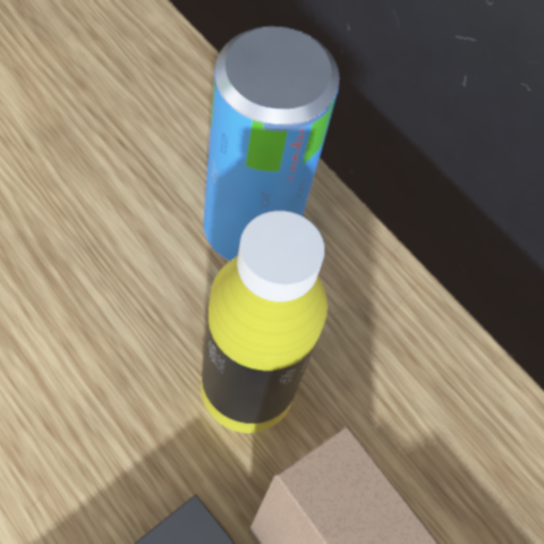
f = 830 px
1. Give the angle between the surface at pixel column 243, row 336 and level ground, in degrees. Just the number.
70
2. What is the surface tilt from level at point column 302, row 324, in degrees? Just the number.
70
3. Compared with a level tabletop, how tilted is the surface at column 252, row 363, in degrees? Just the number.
90
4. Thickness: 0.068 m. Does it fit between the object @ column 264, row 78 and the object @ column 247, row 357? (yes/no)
No
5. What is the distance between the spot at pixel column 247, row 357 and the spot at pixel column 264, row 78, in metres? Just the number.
0.116
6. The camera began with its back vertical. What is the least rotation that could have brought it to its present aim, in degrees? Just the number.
62
